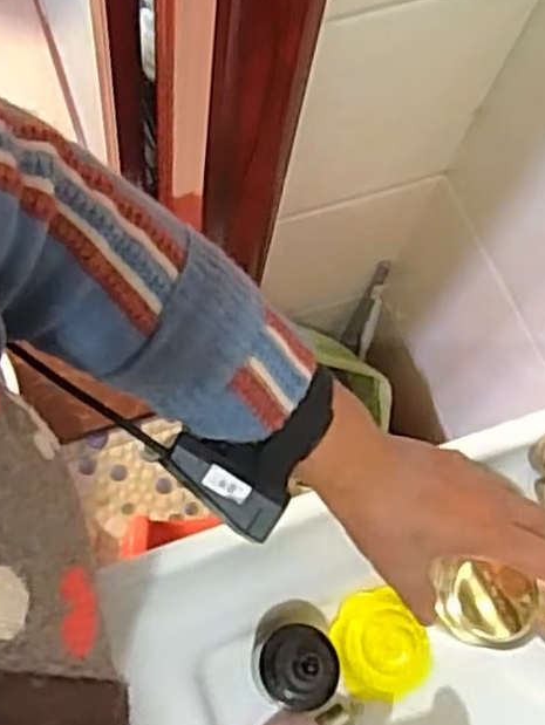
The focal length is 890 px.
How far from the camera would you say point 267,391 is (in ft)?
1.44

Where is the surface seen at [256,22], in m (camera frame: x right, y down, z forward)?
(-0.012, -0.235, 0.595)

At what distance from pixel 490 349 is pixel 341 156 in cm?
34.0

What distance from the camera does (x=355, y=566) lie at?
1.904 feet

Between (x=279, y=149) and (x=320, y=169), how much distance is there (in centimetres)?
10.5

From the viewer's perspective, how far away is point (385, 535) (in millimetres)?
499

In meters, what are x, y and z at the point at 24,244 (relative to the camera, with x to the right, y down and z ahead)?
(-0.102, -0.049, 0.354)

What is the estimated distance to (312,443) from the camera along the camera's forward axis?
0.48 m

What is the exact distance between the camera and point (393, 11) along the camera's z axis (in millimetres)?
640

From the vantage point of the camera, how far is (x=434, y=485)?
504mm

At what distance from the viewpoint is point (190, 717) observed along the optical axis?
55.5 cm

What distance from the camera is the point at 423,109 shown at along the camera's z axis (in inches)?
31.50

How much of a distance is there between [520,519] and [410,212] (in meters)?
0.55

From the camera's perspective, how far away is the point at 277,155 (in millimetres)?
764

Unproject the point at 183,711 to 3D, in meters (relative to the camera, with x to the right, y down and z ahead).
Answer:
(-0.056, 0.207, 0.554)
